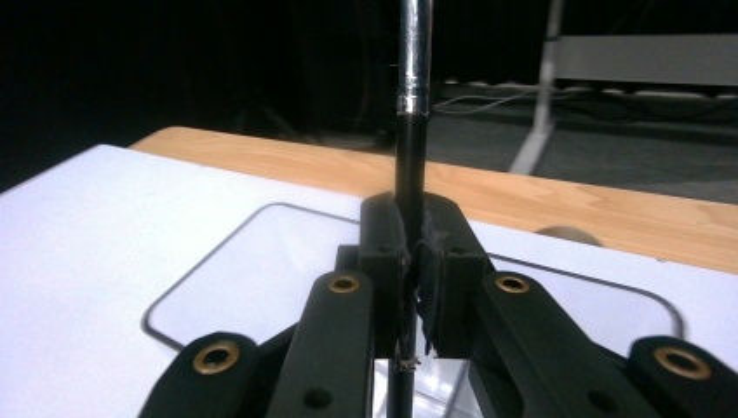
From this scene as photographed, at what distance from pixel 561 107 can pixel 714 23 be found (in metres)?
0.556

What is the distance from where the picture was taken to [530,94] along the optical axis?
6.153 ft

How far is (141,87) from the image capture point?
3.595 feet

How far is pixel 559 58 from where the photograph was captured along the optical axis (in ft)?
4.479

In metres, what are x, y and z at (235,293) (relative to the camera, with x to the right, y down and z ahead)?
(-0.088, 0.056, 0.250)

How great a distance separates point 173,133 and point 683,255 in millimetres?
587

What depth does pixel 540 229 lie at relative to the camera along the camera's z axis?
28.5 centimetres

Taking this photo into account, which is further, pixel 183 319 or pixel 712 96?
pixel 712 96

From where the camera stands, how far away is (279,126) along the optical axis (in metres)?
1.576

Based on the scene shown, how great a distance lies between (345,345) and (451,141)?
1.642 metres

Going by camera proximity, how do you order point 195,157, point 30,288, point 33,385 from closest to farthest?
point 33,385, point 30,288, point 195,157

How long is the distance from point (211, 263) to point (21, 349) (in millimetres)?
121

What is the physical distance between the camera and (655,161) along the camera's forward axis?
4.386 ft

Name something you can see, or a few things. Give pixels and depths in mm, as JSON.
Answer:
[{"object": "thin dark rod", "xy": [413, 157], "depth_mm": 94}]

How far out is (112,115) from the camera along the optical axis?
103.3 centimetres

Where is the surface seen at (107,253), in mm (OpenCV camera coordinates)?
(-211, 36, 303)

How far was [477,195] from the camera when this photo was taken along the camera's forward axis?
328 millimetres

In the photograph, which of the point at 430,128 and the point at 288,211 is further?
the point at 430,128
